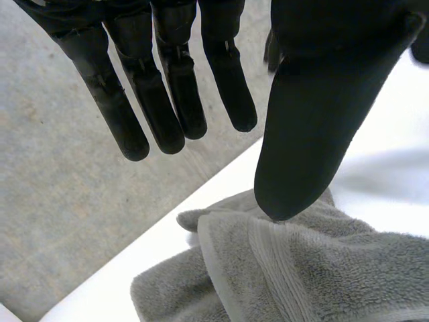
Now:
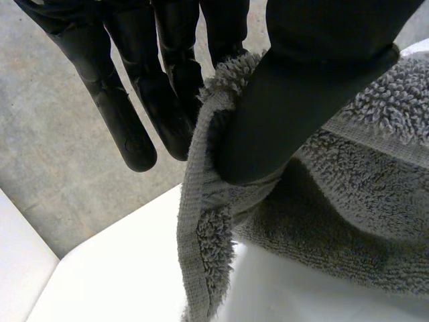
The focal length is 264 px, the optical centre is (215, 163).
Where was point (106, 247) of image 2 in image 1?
[76, 311]
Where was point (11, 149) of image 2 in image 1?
out of view
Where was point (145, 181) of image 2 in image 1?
[110, 235]
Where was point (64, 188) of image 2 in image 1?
[30, 256]
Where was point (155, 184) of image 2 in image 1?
[121, 236]
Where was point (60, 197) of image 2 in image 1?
[26, 266]
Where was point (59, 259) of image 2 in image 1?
out of view
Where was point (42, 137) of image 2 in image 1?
[1, 211]
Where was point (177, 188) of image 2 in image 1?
[143, 238]
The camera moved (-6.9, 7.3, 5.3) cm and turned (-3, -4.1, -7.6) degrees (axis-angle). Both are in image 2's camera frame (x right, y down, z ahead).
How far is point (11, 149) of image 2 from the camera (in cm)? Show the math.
Match in image 1: out of view, so can't triangulate
Depth by eye ≈ 57.5 cm
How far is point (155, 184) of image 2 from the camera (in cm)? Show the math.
Match in image 1: (121, 236)
Lens distortion: small
With the camera's turn undone = (121, 236) rotated by (3, 4.1, 7.6) degrees = (135, 209)
Disparity in y = 209 - 184 = 25 px
Pixels from centre = 209 - 163 = 46 px
Depth = (focal length * move down - pixels from centre * move ahead) / disparity = (264 * 7.3 - 46 * 5.3) / 25 = (1927.2 - 243.8) / 25 = 1683.4 / 25 = 67.3 cm
